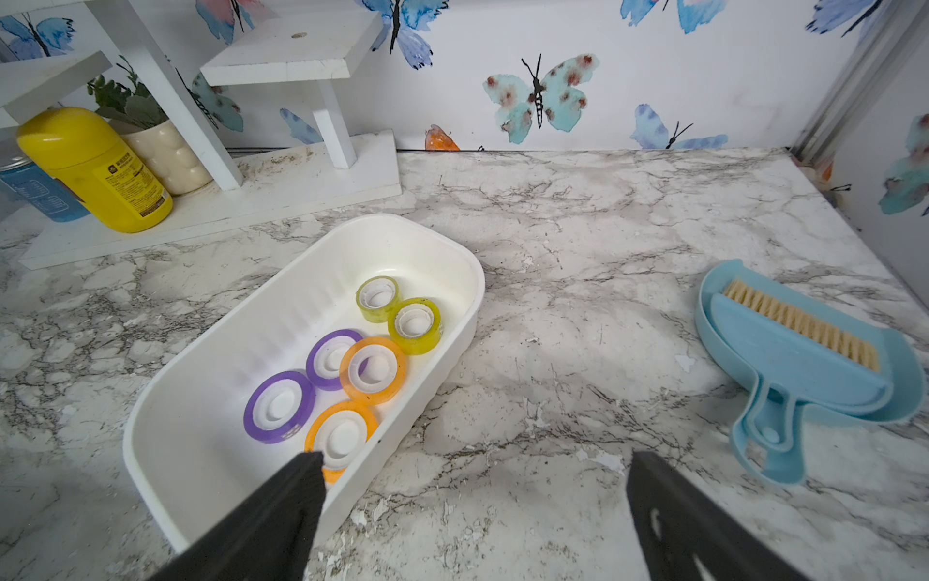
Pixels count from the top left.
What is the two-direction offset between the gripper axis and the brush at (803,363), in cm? Right by 25 cm, then down by 7 cm.
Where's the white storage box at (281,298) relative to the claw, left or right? Left.
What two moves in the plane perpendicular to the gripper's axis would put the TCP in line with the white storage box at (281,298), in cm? Left by 16 cm, then down by 4 cm.
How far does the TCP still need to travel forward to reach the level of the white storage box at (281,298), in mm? 183 mm.
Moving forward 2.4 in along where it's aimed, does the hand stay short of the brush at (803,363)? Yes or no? Yes.
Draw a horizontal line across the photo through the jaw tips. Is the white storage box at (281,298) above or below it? Above.
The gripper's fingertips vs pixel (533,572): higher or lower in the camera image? Higher.
